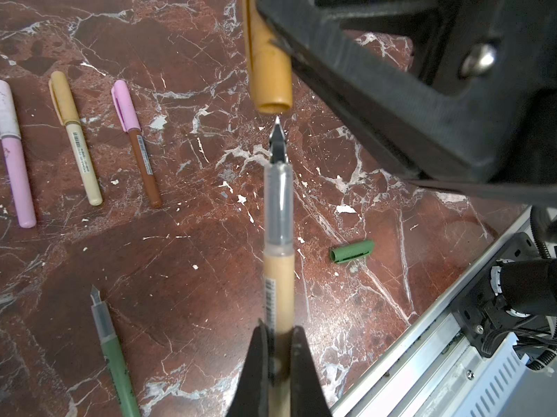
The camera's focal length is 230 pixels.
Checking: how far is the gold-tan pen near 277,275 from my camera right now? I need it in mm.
Depth: 83 millimeters.
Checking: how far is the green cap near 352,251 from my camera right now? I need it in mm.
Depth: 275 millimeters.
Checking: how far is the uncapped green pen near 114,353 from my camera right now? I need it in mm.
Depth: 193 millimeters.
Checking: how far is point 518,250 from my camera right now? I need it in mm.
Depth: 351 millimeters.
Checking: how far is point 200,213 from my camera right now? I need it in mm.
Depth: 252 millimeters.
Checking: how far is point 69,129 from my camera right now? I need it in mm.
Depth: 230 millimeters.
